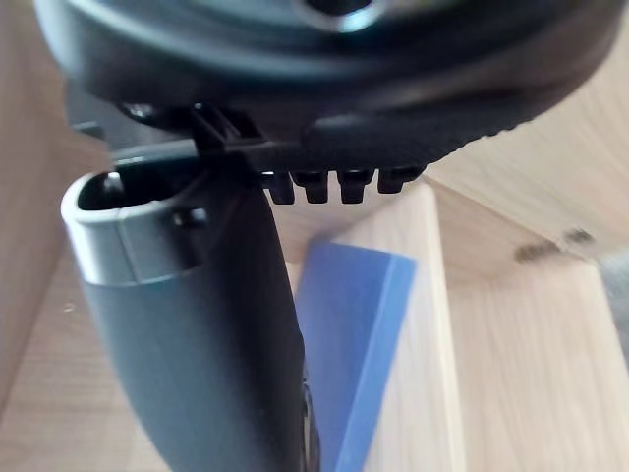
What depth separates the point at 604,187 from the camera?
12.49 inches

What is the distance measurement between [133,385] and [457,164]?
0.959ft

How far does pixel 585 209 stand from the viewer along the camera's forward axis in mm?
349

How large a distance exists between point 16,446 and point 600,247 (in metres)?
0.826

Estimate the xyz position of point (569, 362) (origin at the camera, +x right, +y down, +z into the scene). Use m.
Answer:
(0.420, 0.207, 0.495)

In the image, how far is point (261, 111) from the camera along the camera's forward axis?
0.049m

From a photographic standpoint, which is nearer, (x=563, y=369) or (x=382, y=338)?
(x=382, y=338)

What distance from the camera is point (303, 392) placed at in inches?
3.57

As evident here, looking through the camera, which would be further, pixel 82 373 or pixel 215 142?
pixel 82 373

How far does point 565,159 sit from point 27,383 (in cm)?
66.7

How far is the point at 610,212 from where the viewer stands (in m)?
0.356

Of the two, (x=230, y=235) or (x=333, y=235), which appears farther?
(x=333, y=235)

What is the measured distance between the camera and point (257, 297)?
0.066 m

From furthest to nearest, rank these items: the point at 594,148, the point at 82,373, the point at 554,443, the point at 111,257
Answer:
the point at 554,443 > the point at 82,373 > the point at 594,148 > the point at 111,257

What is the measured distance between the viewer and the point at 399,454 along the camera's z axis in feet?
0.876

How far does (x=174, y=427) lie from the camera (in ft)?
0.203

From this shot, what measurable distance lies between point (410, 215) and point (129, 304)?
311 mm

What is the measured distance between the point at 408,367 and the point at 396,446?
0.070 metres

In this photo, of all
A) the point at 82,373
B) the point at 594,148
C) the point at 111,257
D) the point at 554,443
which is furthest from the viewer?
the point at 554,443

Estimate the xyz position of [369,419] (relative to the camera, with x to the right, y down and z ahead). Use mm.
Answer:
(48, 175, 289)

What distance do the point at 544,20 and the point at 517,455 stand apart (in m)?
0.702

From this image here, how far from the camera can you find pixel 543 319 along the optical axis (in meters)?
0.538

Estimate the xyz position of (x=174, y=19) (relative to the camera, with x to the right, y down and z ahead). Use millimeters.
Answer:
(-19, -29, 39)
